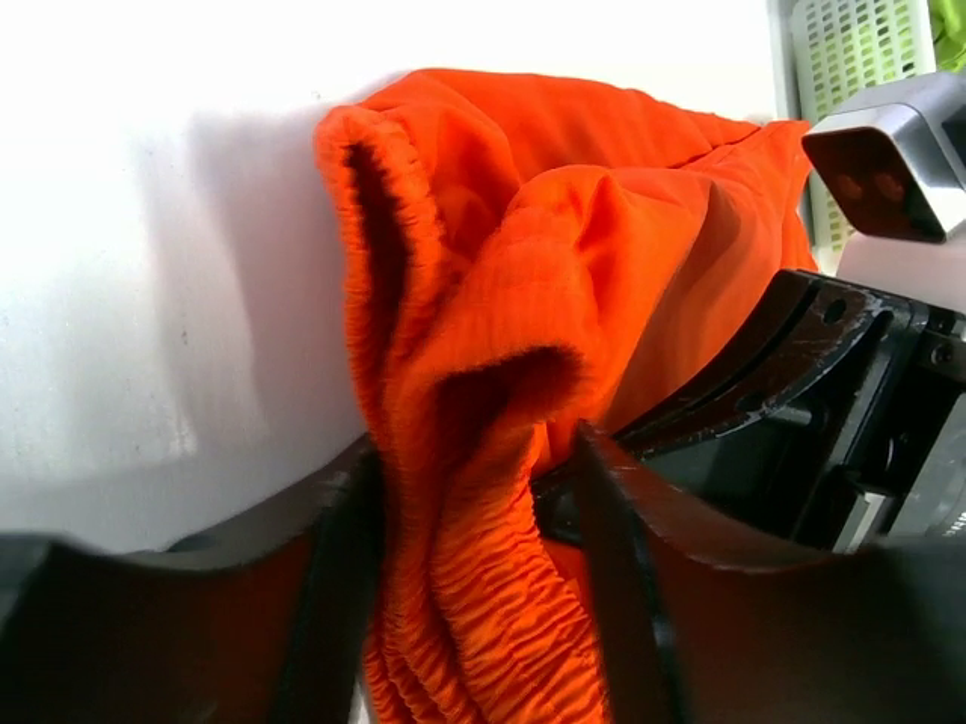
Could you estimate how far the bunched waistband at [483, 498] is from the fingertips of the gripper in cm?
2.1 centimetres
